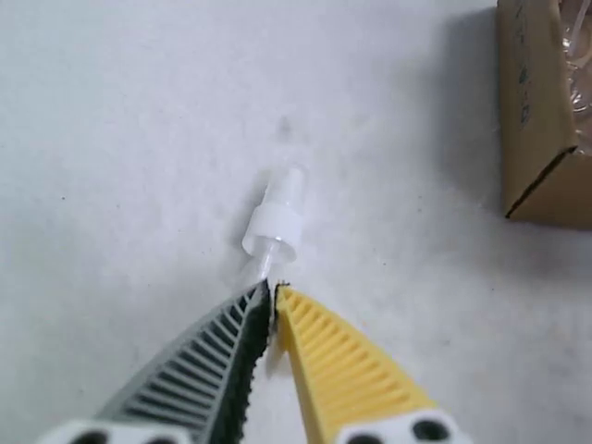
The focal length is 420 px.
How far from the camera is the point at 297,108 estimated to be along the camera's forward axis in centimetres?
21.7

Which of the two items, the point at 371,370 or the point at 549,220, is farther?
the point at 549,220

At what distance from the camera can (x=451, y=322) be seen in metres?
0.16

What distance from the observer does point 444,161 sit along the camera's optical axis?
19.9 centimetres

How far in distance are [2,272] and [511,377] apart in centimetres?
20.8

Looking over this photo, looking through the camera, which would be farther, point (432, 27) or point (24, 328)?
point (432, 27)

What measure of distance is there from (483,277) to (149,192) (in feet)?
0.50

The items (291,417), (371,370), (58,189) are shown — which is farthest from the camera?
(58,189)

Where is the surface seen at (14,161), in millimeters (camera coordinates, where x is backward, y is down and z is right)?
(-205, -31, -138)

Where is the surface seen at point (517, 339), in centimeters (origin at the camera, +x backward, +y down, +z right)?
(-16.0, 4.4, 8.4)

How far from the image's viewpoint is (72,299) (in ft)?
0.56

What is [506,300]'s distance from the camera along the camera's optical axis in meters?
0.17

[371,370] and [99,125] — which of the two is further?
[99,125]

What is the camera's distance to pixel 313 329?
0.11m

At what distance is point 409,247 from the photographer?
0.586 feet

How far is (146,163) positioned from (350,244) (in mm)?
106

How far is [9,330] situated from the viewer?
16.6cm

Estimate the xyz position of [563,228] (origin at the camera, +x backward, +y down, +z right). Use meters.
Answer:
(-0.181, 0.002, 0.115)

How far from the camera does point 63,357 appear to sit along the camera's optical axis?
0.526 feet

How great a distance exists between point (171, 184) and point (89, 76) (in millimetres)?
91

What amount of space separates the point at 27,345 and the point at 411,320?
0.492 feet

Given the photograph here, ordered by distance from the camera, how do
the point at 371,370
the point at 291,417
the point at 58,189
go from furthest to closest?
the point at 58,189 > the point at 291,417 > the point at 371,370

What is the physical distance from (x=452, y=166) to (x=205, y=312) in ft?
0.43
